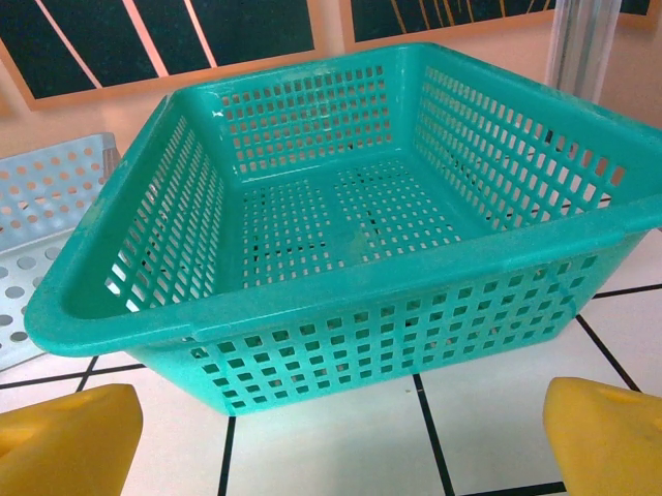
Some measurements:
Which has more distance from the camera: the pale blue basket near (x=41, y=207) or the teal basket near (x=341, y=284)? The pale blue basket.
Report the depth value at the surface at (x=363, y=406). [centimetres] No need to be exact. Around 21 centimetres.
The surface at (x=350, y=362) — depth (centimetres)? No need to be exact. Around 19 centimetres.
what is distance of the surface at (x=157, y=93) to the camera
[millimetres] Around 442 millimetres.
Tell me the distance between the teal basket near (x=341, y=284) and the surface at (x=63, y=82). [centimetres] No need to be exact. Around 46 centimetres.
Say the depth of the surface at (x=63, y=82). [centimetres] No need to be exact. Around 43 centimetres.
